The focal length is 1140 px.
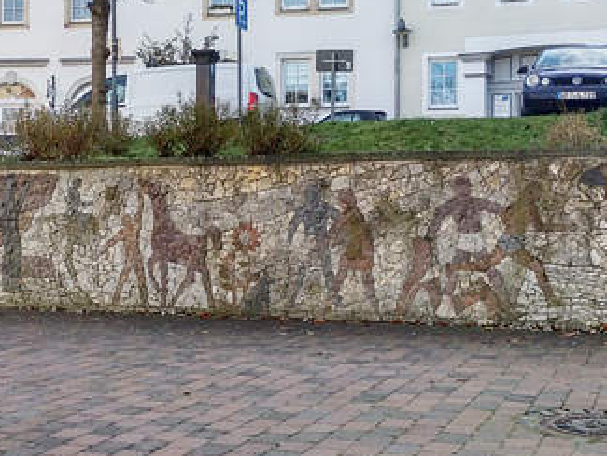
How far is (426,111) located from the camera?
34675 millimetres

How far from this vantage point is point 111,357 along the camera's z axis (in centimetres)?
882

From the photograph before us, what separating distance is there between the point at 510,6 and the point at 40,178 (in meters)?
24.6

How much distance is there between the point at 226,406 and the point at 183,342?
10.1 ft

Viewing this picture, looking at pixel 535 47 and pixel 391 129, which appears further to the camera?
pixel 535 47

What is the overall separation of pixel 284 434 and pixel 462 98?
97.0 ft

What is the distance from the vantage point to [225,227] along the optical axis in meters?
11.7

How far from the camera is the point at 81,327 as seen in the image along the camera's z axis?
10.9 metres

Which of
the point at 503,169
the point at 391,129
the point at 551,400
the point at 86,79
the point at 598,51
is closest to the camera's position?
the point at 551,400

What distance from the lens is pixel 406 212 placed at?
36.1ft

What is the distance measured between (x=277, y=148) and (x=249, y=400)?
5.29 m

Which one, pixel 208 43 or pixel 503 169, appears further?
pixel 208 43

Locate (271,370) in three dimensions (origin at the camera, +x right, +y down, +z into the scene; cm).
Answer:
(-23, 102, 813)

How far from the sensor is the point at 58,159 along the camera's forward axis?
12.7 m

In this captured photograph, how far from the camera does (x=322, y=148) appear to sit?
12.2m

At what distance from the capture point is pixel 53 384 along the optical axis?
7.54 metres

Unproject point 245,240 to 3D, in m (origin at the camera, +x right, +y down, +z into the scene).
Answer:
(-0.60, 0.12, 11.60)

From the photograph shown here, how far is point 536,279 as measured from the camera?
10.6 m

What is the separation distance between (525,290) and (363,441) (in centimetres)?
529

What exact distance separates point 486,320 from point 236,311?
8.24 ft

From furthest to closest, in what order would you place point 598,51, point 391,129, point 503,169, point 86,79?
point 86,79
point 598,51
point 391,129
point 503,169

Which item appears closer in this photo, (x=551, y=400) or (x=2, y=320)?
(x=551, y=400)

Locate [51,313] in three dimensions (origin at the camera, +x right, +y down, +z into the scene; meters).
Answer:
(-2.74, 0.93, 12.16)
